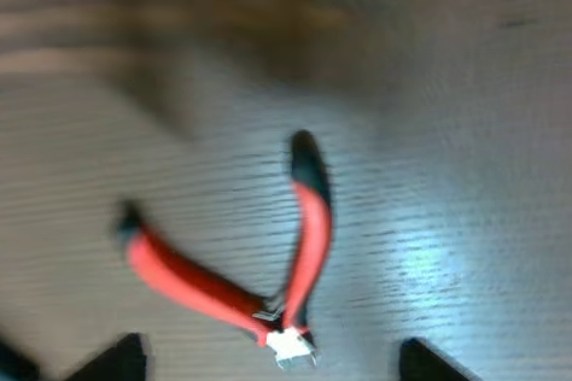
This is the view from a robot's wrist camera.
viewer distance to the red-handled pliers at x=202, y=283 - 162mm
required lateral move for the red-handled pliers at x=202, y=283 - left
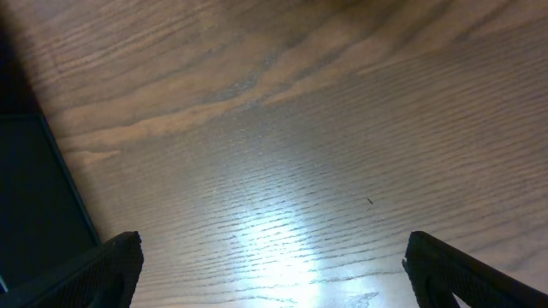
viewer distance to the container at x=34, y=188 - 231mm
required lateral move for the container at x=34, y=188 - left
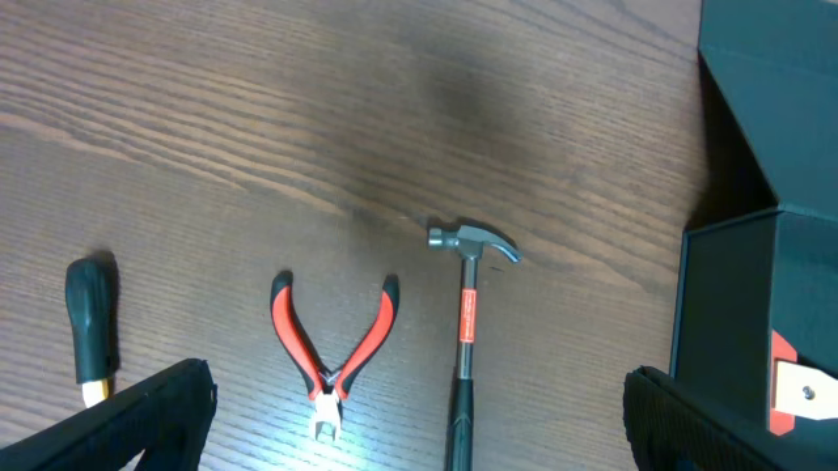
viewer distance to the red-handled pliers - 270mm
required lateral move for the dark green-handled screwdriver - left
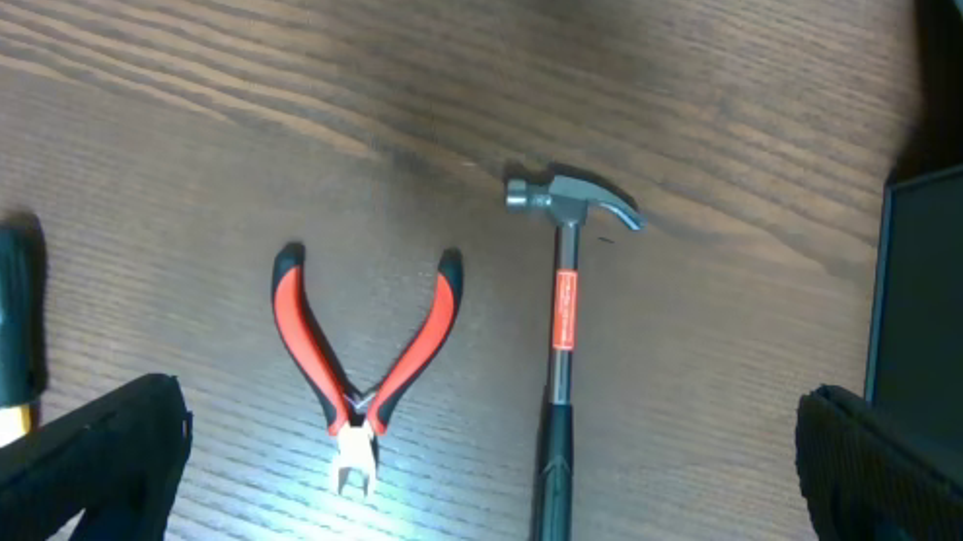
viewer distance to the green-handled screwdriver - 260mm
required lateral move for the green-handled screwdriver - left
